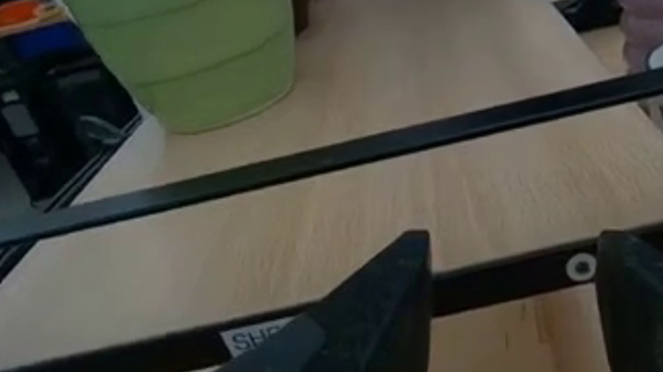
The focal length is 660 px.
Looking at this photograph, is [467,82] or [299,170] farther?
[467,82]

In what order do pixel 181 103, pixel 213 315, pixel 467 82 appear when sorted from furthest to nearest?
pixel 181 103
pixel 467 82
pixel 213 315

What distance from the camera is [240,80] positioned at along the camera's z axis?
0.27 m

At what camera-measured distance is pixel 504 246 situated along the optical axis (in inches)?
5.91

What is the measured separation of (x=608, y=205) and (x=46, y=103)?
3.09 m

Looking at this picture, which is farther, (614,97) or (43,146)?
(43,146)

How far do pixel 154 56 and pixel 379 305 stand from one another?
0.676ft

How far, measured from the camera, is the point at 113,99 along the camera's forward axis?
9.482 ft

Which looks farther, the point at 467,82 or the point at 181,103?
the point at 181,103

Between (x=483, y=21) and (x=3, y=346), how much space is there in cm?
22.5

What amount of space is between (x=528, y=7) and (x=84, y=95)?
2.83 m

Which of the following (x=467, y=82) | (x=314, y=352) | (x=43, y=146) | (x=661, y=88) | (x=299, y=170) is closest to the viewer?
(x=314, y=352)

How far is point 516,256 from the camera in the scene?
0.15m

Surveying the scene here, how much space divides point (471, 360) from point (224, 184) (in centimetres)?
21.7

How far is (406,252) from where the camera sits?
0.10 metres

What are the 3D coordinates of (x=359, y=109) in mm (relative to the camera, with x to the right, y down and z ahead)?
(11, -29, 253)

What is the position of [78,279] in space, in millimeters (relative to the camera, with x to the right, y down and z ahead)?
(-69, 26, 203)

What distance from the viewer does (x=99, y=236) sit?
0.735 ft

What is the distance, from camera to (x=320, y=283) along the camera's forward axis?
0.16 meters

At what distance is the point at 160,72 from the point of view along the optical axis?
26.6 centimetres

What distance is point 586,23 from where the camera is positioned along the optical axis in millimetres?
672

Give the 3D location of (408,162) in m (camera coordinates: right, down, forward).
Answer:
(0.024, -0.007, 0.202)

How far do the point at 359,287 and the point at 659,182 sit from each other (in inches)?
4.02
